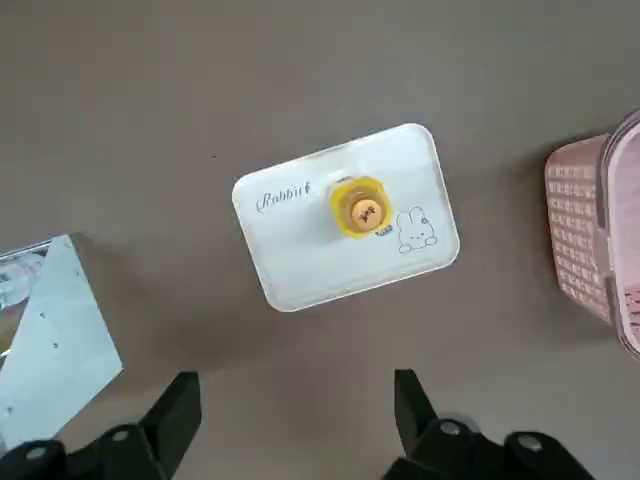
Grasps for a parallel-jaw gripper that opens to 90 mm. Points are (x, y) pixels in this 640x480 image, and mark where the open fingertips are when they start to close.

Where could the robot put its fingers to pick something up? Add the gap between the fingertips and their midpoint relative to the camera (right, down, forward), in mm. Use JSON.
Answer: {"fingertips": [[342, 177], [383, 240]], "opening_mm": 78, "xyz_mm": [43, -33, 399]}

